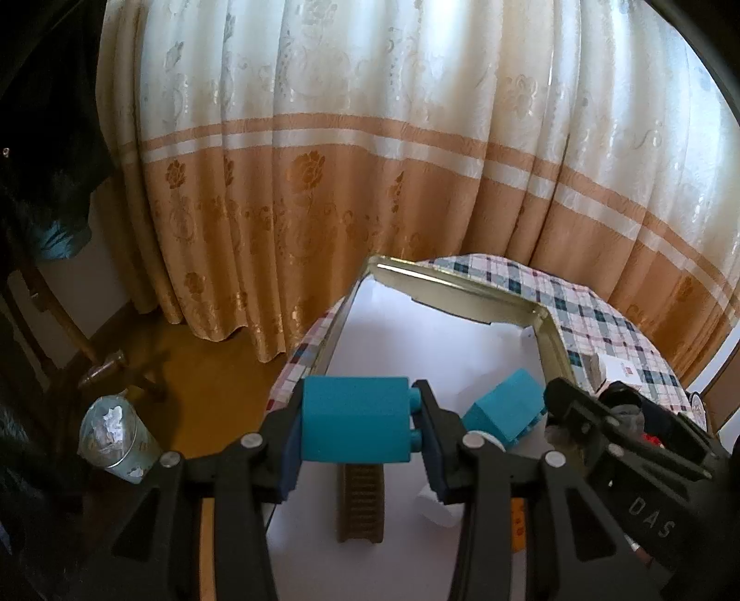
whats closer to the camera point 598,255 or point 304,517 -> Point 304,517.
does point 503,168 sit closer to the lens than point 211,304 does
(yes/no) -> Yes.
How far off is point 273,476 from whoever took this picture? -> 6.5 cm.
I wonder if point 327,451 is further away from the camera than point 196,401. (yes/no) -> No.
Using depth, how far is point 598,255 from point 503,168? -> 23.1 cm.
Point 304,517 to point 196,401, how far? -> 84.1 cm.
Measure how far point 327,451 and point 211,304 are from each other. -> 87.4 cm.
